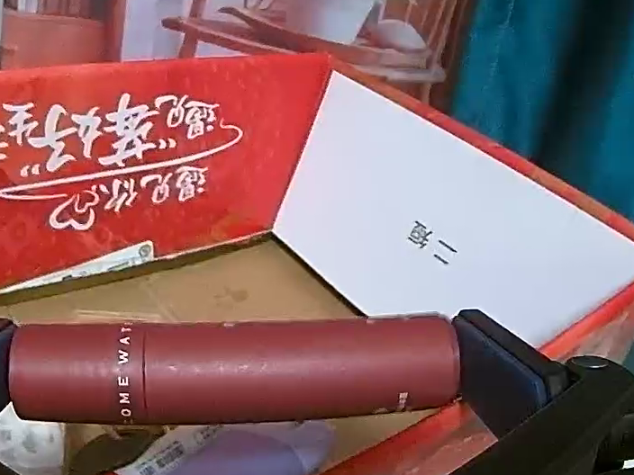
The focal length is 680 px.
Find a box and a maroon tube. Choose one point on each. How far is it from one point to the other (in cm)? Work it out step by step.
Box: pixel (234, 188), depth ≈ 40.6 cm
Maroon tube: pixel (259, 371), depth ≈ 12.2 cm
Offset in the image plane ≈ 2.5 cm
Depth offset = 40.6 - 12.2 = 28.4 cm
Distance = sqrt(offset in the image plane^2 + depth offset^2) = sqrt(2.5^2 + 28.4^2) = 28.5 cm
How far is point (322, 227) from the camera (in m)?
0.41
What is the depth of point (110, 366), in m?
0.12
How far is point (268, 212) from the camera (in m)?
0.43
